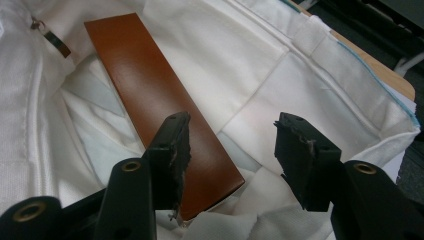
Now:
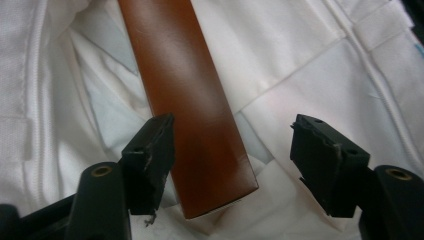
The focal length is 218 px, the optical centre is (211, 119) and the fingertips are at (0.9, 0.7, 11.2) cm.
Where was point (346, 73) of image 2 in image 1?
[300, 78]
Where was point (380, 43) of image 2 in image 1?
[314, 48]
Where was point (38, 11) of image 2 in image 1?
[36, 73]
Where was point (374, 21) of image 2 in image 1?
[304, 33]
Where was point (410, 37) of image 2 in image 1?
[332, 38]
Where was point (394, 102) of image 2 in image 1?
[340, 88]
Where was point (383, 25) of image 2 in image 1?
[311, 34]
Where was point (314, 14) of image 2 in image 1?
[260, 39]
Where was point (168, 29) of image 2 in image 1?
[143, 69]
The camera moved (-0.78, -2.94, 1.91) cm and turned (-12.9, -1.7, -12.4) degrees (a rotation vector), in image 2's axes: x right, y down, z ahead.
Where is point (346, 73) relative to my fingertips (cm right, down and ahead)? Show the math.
Match in image 1: (300, 78)
Lens distortion: small
Without the rotation = (300, 78) rotated by (12.9, 1.7, 12.4) degrees = (326, 47)
Disparity in y = 47 - 73 = -26 px
Pixels from centre = 47 - 119 = -72 px
Depth = (focal length * move down - pixels from centre * move ahead) / disparity = (218 * (-2.94) - (-72) * 1.91) / (-26) = (-640.92 - (-137.52)) / (-26) = -503.4 / (-26) = 19.4 cm
Right of the camera = (x - centre x) * depth / focal length = (346 - 211) * 19.4 / 218 = 12.0 cm
Down from the camera = (y - centre y) * depth / focal length = (73 - 119) * 19.4 / 218 = -4.1 cm
Offset = (right, down, depth) - fingertips = (12.0, -4.1, 19.4) - (0.9, 0.7, 11.2) = (11.1, -4.8, 8.2) cm
Is that point where the fingertips would close? no
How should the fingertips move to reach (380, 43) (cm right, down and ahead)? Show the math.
Match in image 1: (314, 48)
Lens distortion: small
Without the rotation = (314, 48) rotated by (12.9, 1.7, 12.4) degrees = (352, 16)
Disparity in x = 352 - 380 = -28 px
Pixels from centre = 352 - 211 = 141 px
Depth = (focal length * move right - pixels from centre * move ahead) / disparity = (218 * (-0.78) - 141 * 1.91) / (-28) = (-170.04 - 269.31) / (-28) = -439.35 / (-28) = 15.7 cm
Right of the camera ≈ 12.3 cm
Down from the camera ≈ -5.6 cm
Offset = (right, down, depth) - fingertips = (12.3, -5.6, 15.7) - (0.9, 0.7, 11.2) = (11.4, -6.3, 4.5) cm
Is that point where the fingertips would close? no
